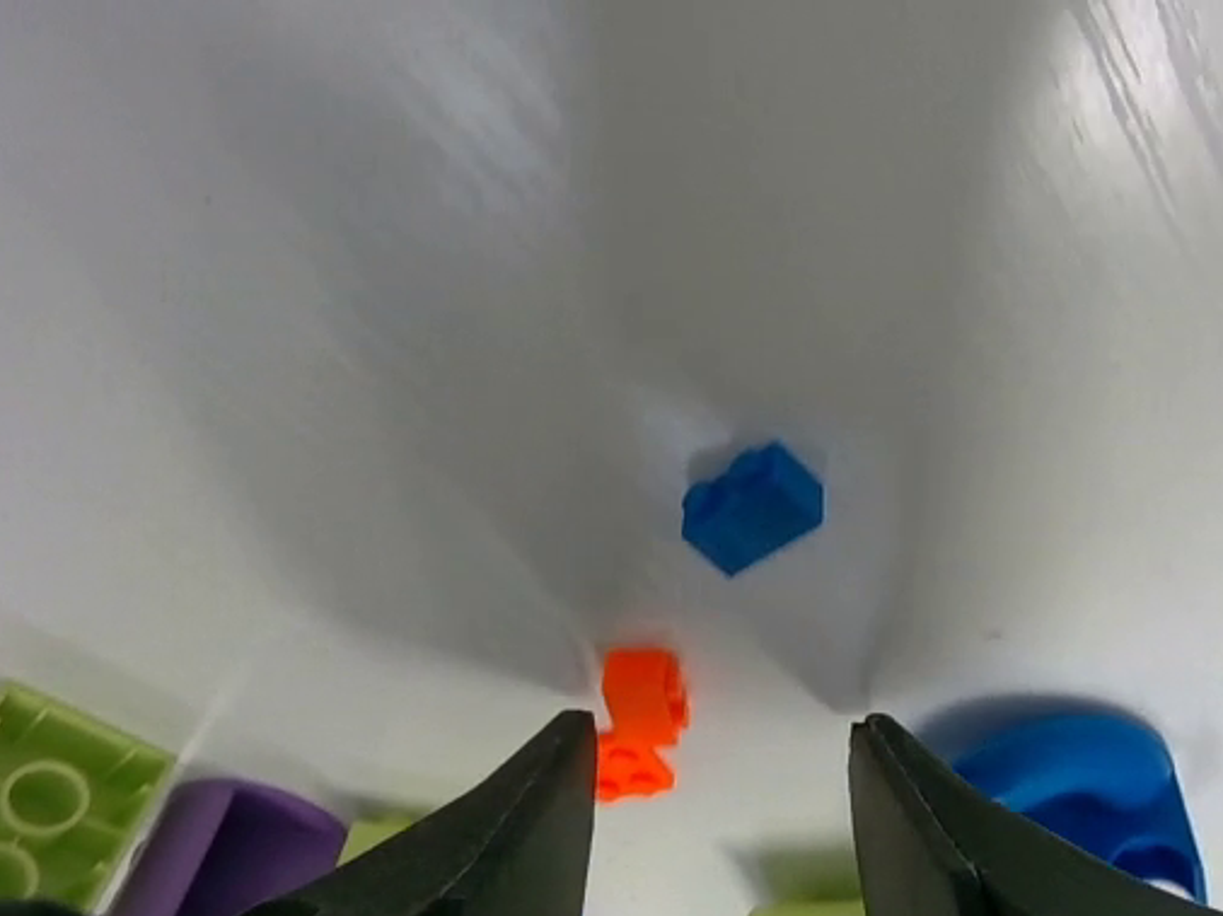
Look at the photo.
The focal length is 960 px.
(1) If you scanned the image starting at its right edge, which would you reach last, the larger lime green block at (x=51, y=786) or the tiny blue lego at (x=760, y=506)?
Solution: the larger lime green block
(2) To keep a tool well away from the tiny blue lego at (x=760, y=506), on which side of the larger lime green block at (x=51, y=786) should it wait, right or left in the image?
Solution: left
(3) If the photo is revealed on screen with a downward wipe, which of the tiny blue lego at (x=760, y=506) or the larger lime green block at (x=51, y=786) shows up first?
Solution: the tiny blue lego
